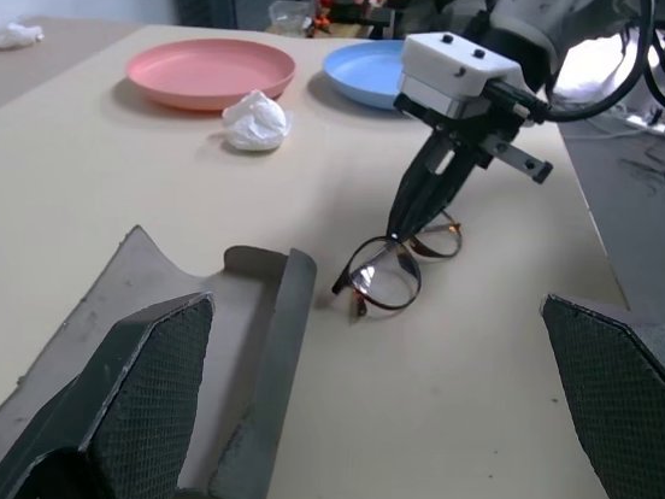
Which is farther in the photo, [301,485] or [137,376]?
[301,485]

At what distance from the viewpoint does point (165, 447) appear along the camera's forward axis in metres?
0.074

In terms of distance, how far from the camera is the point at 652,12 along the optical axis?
0.810 feet

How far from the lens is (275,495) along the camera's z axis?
0.198 metres

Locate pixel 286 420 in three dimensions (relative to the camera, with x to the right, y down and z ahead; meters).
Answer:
(-0.023, 0.083, 0.227)

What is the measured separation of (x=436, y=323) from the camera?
0.912 ft

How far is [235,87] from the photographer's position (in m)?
0.549

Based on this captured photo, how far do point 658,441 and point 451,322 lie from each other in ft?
0.708

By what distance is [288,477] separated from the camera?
20.5 centimetres

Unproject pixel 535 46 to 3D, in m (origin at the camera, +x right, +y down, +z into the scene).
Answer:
(0.115, -0.115, 0.272)

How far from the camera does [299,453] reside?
214 mm

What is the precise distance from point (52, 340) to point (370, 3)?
4.793 feet

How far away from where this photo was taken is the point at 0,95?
0.534 meters

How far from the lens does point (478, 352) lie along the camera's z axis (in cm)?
26.2

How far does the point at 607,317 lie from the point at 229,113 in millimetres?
416

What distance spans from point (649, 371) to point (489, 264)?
0.260m

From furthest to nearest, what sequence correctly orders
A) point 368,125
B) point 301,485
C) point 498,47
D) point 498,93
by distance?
point 368,125
point 498,47
point 498,93
point 301,485

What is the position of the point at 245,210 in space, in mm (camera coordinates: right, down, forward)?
(-67, -30, 364)

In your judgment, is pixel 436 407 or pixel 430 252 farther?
pixel 430 252

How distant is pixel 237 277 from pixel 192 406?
216mm

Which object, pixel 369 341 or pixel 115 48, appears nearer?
pixel 369 341

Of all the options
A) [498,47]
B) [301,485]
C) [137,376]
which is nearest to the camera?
[137,376]

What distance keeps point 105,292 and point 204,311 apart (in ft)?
0.653
